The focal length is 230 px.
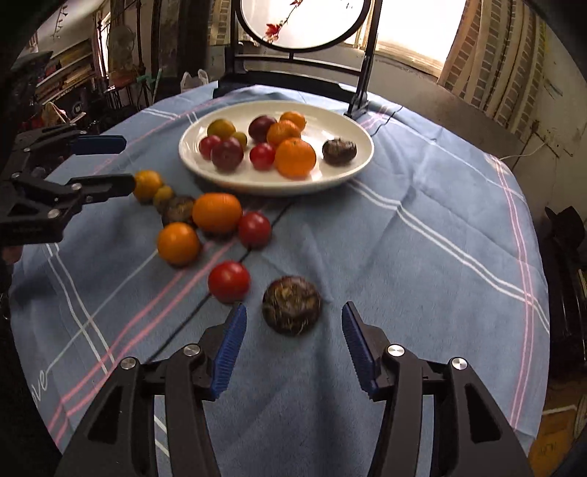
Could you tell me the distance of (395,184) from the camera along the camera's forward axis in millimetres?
268

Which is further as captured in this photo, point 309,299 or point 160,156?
point 160,156

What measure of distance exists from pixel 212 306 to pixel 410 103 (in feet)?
3.768

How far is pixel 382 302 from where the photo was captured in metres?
0.172

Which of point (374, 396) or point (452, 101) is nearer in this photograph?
point (374, 396)

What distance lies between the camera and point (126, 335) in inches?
5.18

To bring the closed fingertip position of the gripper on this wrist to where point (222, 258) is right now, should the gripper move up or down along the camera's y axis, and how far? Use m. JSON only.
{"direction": "up", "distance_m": 0.029}

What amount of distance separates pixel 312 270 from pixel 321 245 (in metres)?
0.029

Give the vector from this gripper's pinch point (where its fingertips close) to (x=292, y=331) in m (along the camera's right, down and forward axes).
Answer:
(-0.002, 0.017, 0.012)

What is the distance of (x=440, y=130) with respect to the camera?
0.450 metres

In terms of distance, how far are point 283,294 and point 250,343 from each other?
0.042 metres

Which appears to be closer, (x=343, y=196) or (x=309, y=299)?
(x=309, y=299)

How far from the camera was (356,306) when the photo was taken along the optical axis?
169 mm

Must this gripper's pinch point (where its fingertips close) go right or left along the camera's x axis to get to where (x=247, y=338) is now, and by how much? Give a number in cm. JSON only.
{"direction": "left", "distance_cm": 3.4}

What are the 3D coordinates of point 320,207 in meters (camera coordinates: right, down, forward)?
(0.026, -0.043, 0.227)

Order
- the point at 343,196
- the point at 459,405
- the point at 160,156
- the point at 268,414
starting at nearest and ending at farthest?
the point at 459,405
the point at 268,414
the point at 343,196
the point at 160,156

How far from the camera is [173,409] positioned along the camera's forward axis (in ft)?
0.149

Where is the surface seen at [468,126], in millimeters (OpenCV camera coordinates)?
(797, -567, 686)

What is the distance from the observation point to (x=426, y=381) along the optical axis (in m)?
0.062

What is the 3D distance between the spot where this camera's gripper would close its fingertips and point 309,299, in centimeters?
2.3

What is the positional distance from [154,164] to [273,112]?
0.702 feet

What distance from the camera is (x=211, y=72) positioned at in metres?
1.186

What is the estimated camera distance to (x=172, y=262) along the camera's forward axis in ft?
0.531

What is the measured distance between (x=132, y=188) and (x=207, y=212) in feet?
0.217

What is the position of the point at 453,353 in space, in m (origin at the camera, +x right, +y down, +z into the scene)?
(0.137, 0.089, 0.144)

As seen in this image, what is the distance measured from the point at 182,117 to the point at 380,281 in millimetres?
409

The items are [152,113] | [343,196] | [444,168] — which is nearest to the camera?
[343,196]
